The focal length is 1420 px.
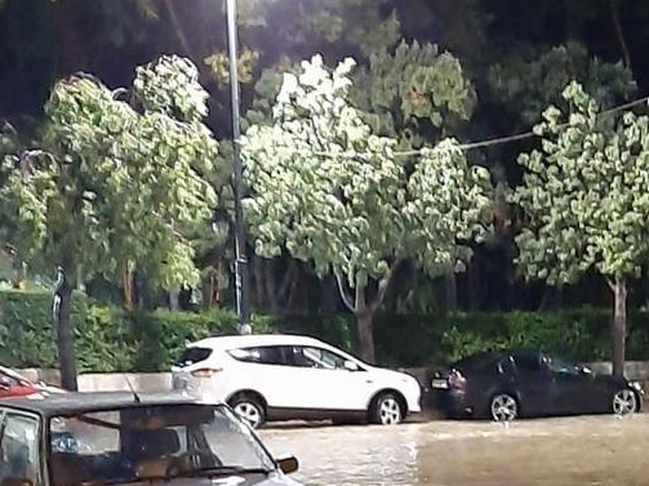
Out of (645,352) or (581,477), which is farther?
(645,352)

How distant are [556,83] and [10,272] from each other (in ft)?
41.4

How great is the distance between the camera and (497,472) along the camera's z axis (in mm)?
16568

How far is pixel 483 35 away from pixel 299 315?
8365mm

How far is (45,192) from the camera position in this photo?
24.1 meters

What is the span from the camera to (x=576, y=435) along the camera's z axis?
21.4m

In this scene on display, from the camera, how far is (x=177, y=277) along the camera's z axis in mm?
25580

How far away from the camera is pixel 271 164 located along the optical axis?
26700 millimetres

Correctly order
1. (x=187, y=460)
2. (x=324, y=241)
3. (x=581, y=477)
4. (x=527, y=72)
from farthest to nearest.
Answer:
(x=527, y=72) > (x=324, y=241) > (x=581, y=477) > (x=187, y=460)

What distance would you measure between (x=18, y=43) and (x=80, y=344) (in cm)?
961

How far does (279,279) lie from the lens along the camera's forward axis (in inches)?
1365

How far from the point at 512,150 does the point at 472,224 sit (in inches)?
174

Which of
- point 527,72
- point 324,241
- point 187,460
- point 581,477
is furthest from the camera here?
point 527,72

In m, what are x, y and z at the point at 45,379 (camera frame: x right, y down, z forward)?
(-5.12, 2.52, 26.91)

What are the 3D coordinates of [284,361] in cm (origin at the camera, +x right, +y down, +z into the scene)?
(-62, 189, 2275)

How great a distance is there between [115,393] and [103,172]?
1484 centimetres

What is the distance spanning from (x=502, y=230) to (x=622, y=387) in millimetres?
7344

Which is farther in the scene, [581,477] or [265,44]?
[265,44]

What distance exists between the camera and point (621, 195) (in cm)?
2906

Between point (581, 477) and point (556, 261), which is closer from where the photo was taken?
point (581, 477)

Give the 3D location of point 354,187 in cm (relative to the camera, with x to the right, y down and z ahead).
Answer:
(58, -107, 2740)

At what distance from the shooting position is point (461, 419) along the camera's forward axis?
81.6ft

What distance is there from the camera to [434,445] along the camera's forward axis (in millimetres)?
19981
